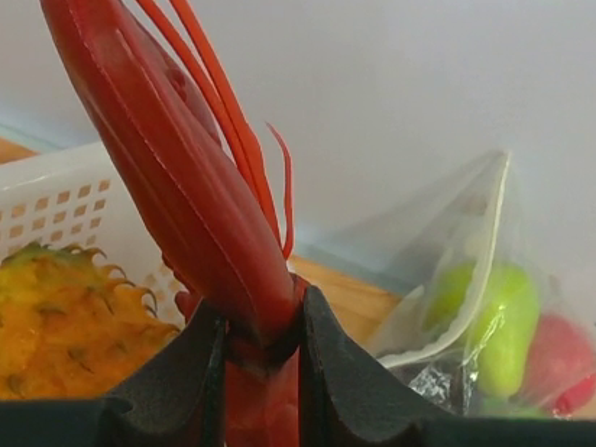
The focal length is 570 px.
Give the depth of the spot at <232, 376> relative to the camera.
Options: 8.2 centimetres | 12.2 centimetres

12.2 centimetres

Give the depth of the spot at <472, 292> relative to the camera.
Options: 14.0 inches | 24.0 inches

14.0 inches

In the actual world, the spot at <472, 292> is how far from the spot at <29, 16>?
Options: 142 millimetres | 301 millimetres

301 millimetres

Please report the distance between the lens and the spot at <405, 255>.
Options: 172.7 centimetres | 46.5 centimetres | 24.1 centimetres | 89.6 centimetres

46.5 centimetres

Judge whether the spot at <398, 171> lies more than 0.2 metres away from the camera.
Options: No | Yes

Yes

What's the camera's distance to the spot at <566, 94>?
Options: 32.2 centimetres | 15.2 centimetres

32.2 centimetres

